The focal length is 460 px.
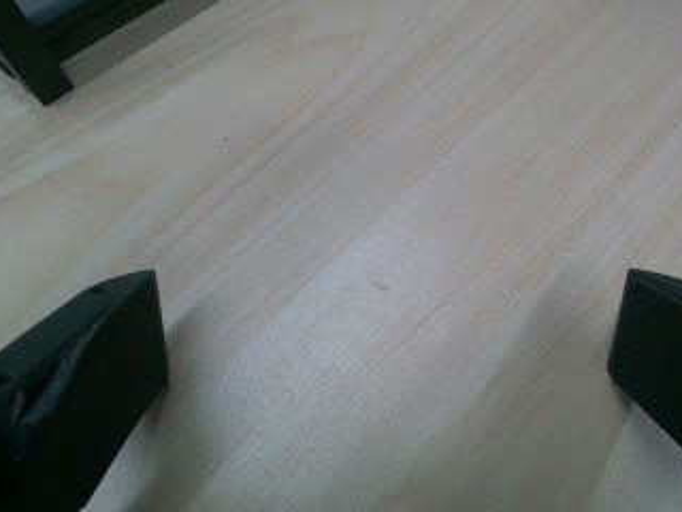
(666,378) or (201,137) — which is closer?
(666,378)

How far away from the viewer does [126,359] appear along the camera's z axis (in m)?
0.075

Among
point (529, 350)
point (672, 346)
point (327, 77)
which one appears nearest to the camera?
point (672, 346)

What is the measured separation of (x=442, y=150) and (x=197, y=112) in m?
0.080

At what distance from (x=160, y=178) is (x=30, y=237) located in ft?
0.128

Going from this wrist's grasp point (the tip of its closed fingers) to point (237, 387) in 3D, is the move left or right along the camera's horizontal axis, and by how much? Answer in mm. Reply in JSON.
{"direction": "left", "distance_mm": 35}

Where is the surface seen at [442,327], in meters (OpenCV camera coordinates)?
(0.025, 0.018, 0.116)

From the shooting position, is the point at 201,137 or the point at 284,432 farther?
the point at 201,137

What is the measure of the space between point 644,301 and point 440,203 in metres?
0.062

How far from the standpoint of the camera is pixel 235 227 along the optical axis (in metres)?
0.130

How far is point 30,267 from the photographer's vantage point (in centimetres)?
12.5

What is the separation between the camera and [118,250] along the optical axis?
5.00 inches

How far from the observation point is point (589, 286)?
0.399 ft

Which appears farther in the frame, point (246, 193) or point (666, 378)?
point (246, 193)

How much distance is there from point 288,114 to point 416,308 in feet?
0.251

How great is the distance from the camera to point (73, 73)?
0.166 m

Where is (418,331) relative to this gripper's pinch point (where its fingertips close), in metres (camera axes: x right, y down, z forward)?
(0.010, 0.011, 0.002)

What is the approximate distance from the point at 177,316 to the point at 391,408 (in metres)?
0.059

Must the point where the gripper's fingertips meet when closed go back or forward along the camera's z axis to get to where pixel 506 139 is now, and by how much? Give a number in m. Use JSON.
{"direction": "forward", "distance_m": 0.031}

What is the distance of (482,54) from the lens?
0.163m

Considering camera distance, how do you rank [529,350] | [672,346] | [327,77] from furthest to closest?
[327,77] > [529,350] > [672,346]

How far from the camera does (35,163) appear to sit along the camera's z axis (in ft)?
0.466

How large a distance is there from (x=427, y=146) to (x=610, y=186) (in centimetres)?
5.5

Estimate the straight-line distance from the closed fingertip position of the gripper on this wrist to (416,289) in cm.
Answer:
1.3

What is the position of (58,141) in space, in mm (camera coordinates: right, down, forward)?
(-90, -36, 146)

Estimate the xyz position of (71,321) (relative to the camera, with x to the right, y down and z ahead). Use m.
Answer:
(-0.039, 0.009, 0.067)

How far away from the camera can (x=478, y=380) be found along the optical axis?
111 millimetres
